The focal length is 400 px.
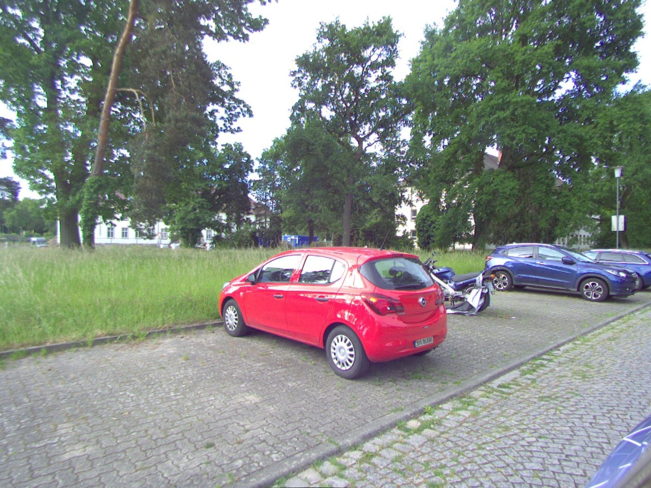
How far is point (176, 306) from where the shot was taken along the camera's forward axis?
23.7 ft

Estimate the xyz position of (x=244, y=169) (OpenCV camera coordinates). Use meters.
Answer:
(-11.66, -10.30, 57.34)

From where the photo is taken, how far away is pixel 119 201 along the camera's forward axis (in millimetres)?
24896

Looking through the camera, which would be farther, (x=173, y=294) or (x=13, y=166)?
(x=13, y=166)

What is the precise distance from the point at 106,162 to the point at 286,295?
25.7 m

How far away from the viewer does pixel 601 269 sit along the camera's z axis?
11.7m

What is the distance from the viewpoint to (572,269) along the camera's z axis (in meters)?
12.2

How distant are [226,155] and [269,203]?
9.51m

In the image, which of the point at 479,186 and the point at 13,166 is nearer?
the point at 13,166

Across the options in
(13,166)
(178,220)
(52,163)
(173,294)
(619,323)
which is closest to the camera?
(173,294)

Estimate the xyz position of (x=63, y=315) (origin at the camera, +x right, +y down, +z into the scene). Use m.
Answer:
(-4.14, 1.08, 6.24)

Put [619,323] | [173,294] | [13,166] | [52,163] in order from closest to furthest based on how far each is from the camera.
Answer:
[173,294] < [619,323] < [52,163] < [13,166]

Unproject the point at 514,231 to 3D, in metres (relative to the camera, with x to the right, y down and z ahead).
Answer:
(22.60, -1.49, 49.17)

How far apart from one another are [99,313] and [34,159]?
25729 mm

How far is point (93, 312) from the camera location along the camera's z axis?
6.43 metres

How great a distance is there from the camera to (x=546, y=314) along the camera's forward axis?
914 cm

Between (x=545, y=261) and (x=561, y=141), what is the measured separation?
65.1ft

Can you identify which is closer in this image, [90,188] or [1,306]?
[1,306]

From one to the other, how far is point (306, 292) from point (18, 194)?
40.4 meters

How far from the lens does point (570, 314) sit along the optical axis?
9147 millimetres

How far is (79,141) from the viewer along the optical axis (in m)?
22.8

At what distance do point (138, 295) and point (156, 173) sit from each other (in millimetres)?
14753

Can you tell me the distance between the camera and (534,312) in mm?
9318
